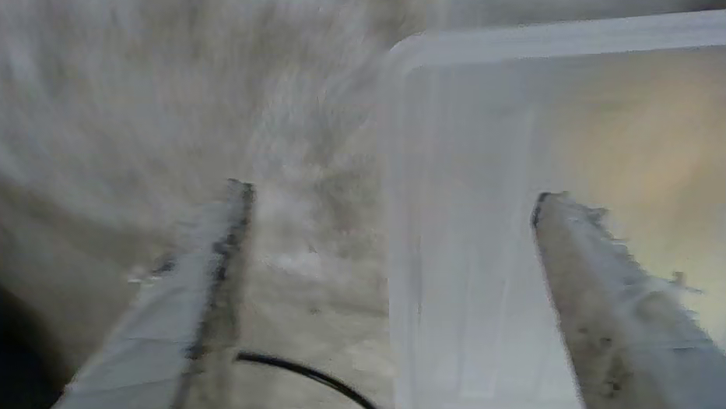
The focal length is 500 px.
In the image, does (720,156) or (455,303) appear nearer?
(720,156)

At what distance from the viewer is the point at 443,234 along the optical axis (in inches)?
11.58

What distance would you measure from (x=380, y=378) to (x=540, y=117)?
23.7 centimetres

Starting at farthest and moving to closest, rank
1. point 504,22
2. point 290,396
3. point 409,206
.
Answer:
point 290,396, point 409,206, point 504,22

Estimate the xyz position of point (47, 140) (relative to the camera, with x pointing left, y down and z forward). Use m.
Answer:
(0.181, -0.036, 0.286)

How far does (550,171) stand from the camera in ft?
0.860

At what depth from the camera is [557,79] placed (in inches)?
9.20

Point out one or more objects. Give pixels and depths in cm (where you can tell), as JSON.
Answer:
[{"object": "black cable", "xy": [345, 389]}, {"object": "box", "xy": [553, 28], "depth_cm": 22.1}]

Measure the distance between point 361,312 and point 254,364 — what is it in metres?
0.111

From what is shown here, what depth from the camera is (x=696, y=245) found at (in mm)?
278

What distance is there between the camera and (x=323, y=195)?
0.287m

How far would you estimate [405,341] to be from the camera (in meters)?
0.354

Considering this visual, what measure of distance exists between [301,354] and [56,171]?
0.208m

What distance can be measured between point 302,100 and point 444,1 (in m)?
0.081

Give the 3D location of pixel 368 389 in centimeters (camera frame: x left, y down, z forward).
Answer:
(-0.4, 15.0, 39.6)

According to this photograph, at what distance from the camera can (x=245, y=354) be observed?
384 millimetres

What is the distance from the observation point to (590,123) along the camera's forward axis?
245 mm

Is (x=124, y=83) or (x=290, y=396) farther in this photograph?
(x=290, y=396)
